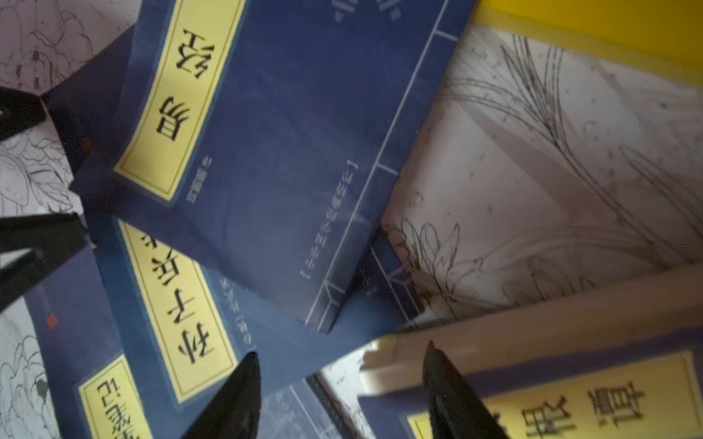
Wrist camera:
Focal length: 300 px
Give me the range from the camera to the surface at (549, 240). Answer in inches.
about 5.0 in
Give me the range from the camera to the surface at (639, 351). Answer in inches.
about 4.1 in
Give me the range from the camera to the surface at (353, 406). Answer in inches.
about 6.3 in
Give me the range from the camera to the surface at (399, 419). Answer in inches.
about 4.8 in
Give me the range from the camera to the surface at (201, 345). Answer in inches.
about 5.7 in
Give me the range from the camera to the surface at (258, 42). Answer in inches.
about 4.9 in
